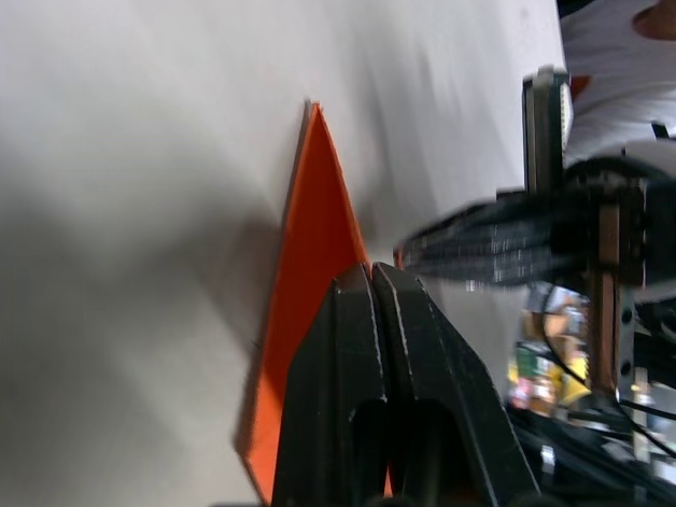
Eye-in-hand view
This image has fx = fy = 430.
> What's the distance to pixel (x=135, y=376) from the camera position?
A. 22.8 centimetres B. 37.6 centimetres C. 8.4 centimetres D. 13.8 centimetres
C
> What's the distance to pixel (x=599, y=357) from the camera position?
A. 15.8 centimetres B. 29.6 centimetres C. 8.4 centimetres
A
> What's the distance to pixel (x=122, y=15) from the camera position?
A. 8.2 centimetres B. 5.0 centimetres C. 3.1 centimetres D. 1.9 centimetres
A
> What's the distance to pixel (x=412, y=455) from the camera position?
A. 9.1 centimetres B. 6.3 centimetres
B
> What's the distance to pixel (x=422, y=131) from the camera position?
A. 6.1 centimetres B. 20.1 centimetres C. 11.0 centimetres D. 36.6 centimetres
B
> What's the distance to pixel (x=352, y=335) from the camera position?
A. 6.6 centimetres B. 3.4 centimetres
A
